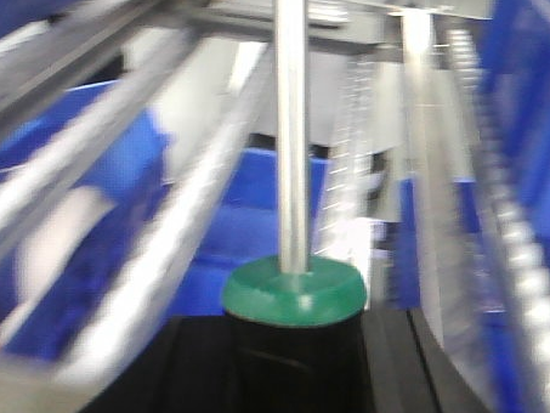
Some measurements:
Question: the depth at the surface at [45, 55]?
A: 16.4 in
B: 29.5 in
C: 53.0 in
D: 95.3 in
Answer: B: 29.5 in

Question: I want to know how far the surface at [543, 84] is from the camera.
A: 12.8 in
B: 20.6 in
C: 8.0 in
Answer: B: 20.6 in

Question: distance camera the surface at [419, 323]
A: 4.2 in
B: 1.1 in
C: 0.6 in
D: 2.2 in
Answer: A: 4.2 in

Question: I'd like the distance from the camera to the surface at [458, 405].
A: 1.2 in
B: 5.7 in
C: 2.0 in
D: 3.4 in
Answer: D: 3.4 in

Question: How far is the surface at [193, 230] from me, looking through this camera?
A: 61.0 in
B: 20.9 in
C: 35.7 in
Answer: B: 20.9 in

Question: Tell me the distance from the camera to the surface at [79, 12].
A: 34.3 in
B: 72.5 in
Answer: A: 34.3 in

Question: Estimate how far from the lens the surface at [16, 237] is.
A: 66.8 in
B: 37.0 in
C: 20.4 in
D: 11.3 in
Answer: C: 20.4 in

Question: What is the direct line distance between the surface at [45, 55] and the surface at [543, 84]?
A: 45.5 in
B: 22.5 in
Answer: B: 22.5 in

